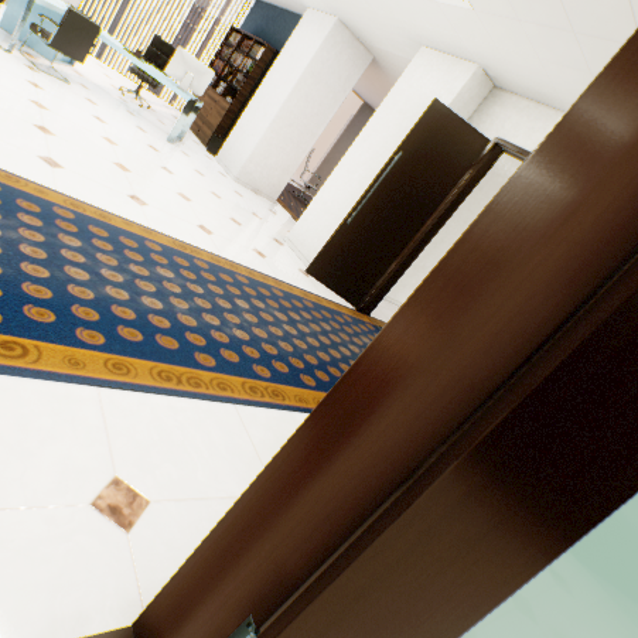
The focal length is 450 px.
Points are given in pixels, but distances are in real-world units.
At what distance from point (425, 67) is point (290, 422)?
15.7ft

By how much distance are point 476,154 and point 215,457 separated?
450 cm

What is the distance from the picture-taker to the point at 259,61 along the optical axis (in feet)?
26.3

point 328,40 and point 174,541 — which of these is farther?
point 328,40

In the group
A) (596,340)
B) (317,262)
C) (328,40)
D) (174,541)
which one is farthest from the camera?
(328,40)

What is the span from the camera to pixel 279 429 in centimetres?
254

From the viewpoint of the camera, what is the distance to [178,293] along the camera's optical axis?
3016 millimetres

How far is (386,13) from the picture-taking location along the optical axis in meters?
5.25

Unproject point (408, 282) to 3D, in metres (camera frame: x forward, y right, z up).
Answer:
(7.49, 1.44, 0.62)

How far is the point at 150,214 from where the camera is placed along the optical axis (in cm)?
387

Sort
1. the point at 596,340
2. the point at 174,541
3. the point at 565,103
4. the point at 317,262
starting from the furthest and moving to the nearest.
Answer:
the point at 317,262
the point at 565,103
the point at 174,541
the point at 596,340

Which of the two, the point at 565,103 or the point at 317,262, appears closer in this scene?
the point at 565,103

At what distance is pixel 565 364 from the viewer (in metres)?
0.72

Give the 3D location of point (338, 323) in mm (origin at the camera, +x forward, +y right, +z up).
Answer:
(4789, 194, -31)

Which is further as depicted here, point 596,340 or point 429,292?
point 429,292

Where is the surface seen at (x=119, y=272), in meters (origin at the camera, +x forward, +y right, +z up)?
(2.73, -1.25, 0.29)

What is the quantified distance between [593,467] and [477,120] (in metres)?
5.27

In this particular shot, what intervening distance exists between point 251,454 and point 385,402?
1.45 meters

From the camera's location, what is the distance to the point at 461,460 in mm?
789

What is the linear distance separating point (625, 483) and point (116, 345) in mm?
2026

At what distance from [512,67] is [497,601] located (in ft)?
15.9

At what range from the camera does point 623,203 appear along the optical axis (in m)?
0.73

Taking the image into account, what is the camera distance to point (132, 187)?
4122mm
